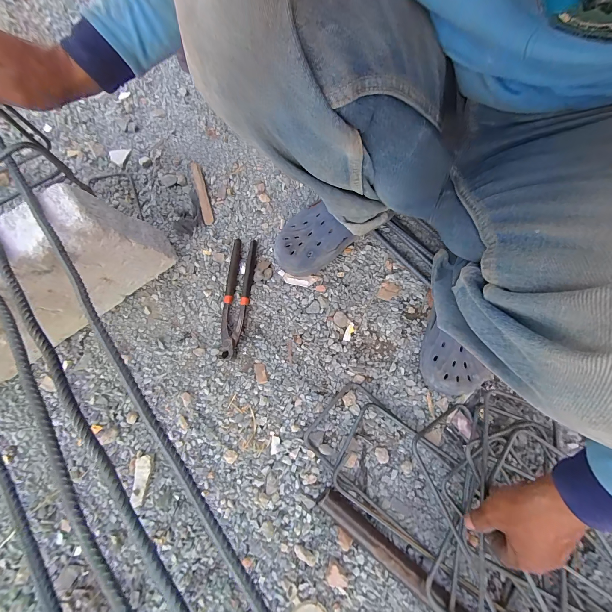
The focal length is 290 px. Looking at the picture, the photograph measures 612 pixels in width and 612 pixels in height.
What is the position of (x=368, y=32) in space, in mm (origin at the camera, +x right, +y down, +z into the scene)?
(38, -168, 176)

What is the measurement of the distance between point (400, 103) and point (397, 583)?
57.7 centimetres

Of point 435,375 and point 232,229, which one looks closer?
point 435,375

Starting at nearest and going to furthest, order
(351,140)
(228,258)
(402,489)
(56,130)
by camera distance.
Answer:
(351,140) → (402,489) → (228,258) → (56,130)

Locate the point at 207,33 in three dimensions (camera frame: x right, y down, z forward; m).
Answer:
(-0.058, -0.161, 0.169)

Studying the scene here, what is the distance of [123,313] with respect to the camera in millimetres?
516

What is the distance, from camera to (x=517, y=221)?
0.18 metres

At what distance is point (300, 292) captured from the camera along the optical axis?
1.727 ft

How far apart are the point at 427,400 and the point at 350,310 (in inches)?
7.60

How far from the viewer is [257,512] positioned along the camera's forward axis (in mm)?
430

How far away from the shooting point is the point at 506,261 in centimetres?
17.0

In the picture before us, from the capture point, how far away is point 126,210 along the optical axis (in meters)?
0.56

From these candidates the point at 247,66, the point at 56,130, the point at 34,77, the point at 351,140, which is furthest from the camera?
the point at 56,130

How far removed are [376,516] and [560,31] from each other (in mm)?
522

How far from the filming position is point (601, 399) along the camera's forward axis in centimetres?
12.5

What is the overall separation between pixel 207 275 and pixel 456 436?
49.9 cm

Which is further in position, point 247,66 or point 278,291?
point 278,291

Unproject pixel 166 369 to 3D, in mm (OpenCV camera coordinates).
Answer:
(-238, 107, 488)

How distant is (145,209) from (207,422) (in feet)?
1.38

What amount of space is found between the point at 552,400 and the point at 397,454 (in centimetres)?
35.2

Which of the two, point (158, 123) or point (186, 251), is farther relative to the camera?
point (158, 123)

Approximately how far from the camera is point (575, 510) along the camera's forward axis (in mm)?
247

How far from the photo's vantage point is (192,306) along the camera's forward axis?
0.52 metres
